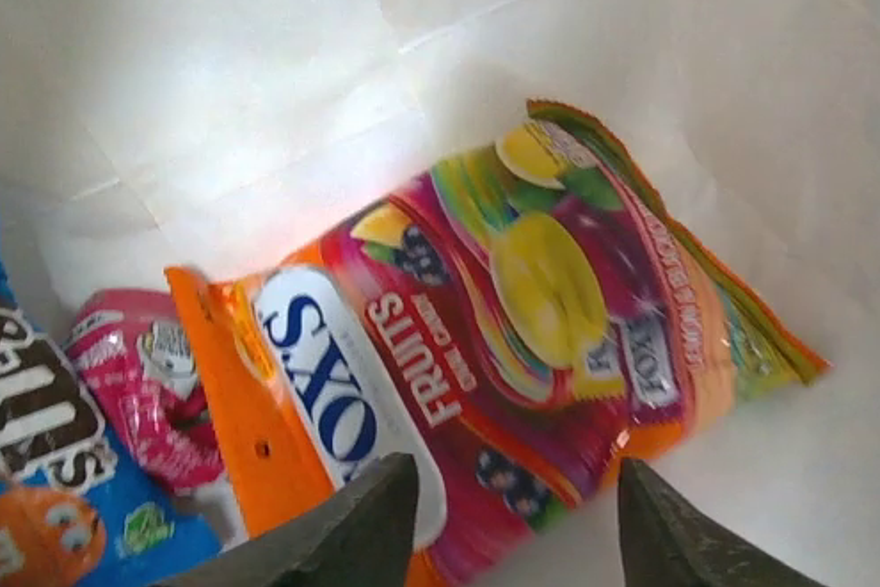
For the small pink-red packet at column 128, row 347 versus the blue packet at column 77, row 529 in the camera frame, the vertical direction is up.
Horizontally, the gripper falls on this side of the blue packet at column 77, row 529 in the photo: right
As viewed by the camera, the gripper fingers sit, relative to the small pink-red packet at column 128, row 347, on the right.
